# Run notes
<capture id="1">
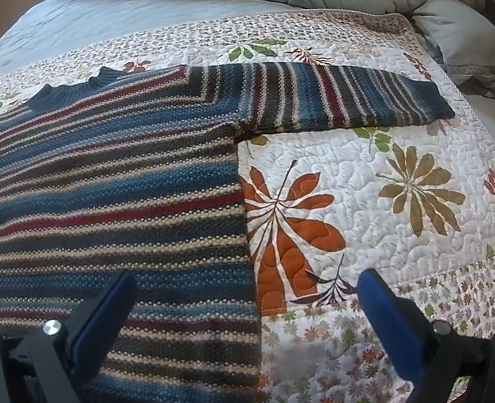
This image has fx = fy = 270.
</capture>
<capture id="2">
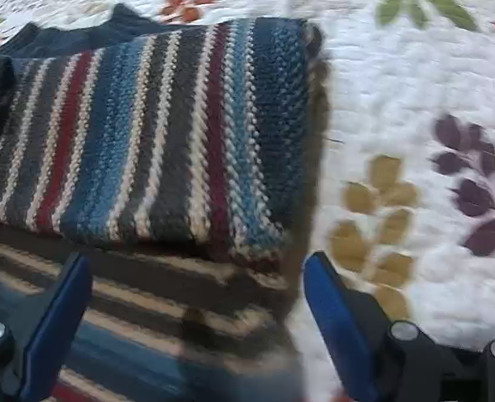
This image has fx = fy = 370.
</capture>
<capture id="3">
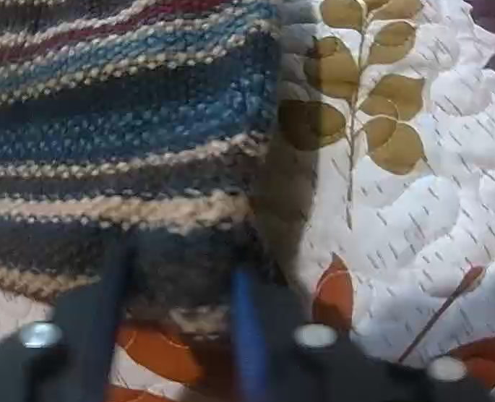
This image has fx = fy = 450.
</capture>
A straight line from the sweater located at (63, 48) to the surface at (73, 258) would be 3.2in long.
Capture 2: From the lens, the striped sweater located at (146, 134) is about 7.8in away.
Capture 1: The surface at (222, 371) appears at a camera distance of 7.1in.
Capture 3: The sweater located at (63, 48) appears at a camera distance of 6.0in.
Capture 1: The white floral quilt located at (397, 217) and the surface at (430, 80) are 15.6in apart.
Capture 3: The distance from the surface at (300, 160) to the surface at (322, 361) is 3.7in.
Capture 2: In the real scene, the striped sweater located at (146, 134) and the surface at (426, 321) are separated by 7.0in, point to point.
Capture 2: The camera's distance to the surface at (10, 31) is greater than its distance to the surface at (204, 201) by 7.8in.
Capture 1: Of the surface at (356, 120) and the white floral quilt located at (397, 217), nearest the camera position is the white floral quilt located at (397, 217).
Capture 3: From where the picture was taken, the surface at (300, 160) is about 6.3in away.
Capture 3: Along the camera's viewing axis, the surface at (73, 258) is 5.5in out.
